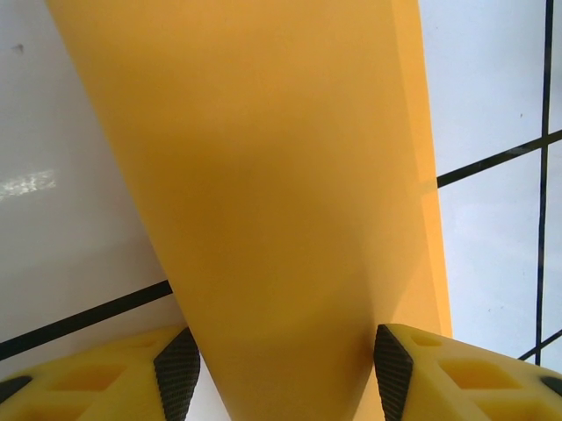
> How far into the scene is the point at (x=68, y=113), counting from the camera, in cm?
7.0
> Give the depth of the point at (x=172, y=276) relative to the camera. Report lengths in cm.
8.0
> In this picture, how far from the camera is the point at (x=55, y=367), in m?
0.066
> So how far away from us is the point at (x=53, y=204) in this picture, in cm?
7.2
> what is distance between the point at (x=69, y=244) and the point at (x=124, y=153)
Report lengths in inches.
0.9
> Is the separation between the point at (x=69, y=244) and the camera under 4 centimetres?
no
